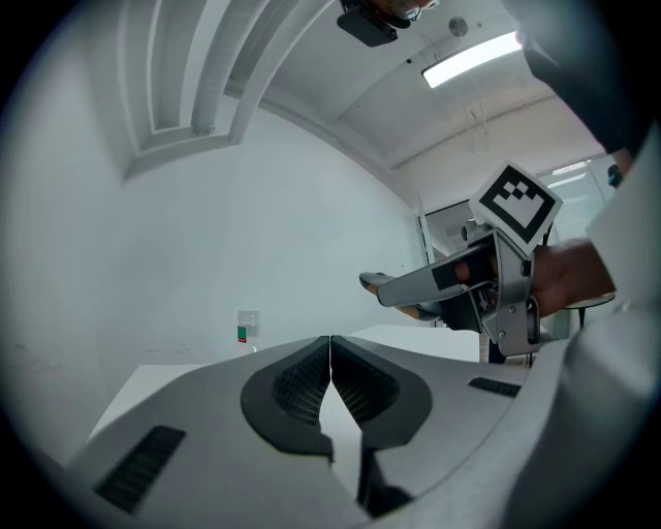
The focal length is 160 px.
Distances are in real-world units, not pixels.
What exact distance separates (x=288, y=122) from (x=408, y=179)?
2.59 meters

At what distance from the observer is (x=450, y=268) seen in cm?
11.4

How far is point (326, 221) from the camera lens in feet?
3.64

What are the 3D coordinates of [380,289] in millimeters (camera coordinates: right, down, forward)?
(53, 28, 158)

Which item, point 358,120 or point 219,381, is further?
point 358,120

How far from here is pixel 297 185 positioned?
100.3cm

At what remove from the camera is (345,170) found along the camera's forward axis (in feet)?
4.66

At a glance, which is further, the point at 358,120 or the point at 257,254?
the point at 358,120

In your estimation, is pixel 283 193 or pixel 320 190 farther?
pixel 320 190

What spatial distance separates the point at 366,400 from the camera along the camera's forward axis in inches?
2.72

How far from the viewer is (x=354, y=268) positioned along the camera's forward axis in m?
1.21

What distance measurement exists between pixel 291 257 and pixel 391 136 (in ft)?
9.52

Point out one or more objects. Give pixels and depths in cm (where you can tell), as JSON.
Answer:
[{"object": "table", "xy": [155, 378]}, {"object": "small wall fitting", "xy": [244, 329], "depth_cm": 23.5}]

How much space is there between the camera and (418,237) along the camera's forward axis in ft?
8.08

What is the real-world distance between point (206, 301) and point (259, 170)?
0.79m

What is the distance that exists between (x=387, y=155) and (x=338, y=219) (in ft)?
8.34

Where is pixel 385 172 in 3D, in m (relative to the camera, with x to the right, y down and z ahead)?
(1.004, -1.660, 2.504)

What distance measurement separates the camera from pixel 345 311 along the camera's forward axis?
41.56 inches
